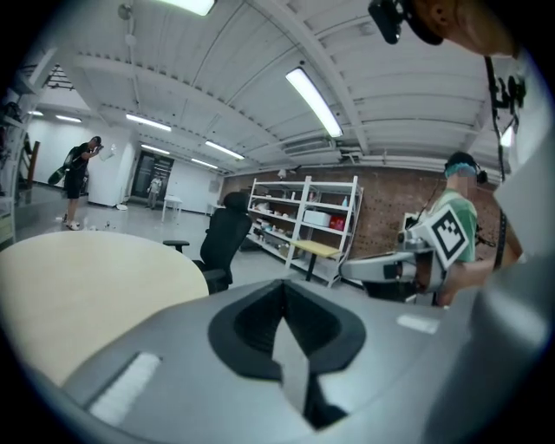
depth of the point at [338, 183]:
7.1 feet
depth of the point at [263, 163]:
15.7 feet
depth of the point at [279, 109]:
6.3 feet
